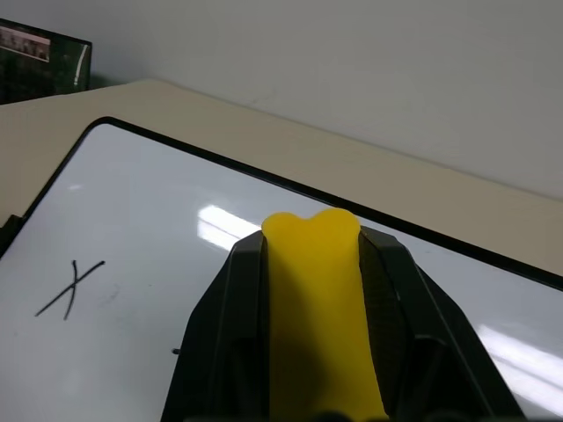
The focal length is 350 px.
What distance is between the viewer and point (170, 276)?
0.158 meters

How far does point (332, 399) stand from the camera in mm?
85

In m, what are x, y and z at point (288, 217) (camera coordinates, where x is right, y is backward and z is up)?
(0.004, -0.102, -0.002)

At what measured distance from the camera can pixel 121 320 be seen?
0.156m

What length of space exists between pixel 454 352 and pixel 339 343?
0.033m

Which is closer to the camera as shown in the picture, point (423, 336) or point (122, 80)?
point (423, 336)

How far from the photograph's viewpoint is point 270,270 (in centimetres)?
9.5

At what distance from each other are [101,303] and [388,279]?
14.1cm

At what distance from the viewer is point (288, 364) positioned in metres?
0.088

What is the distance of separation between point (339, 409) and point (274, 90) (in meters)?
0.609

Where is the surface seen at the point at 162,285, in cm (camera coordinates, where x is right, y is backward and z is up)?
(-5.2, -15.8, -3.4)

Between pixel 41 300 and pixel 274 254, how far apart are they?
0.458 ft

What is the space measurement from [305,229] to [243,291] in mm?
35

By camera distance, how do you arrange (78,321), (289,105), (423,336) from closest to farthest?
(423,336), (78,321), (289,105)

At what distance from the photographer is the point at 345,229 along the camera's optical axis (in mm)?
99

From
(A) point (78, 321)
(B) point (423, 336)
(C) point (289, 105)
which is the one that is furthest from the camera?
(C) point (289, 105)

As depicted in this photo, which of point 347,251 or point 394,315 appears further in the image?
point 347,251

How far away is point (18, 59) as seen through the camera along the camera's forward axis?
74.7cm

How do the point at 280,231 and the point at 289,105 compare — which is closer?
the point at 280,231

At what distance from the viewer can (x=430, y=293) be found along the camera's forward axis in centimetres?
6.9

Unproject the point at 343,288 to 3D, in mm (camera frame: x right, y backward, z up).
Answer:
(18, -93, -21)

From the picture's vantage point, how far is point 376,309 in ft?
0.265

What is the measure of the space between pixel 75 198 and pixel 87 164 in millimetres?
20
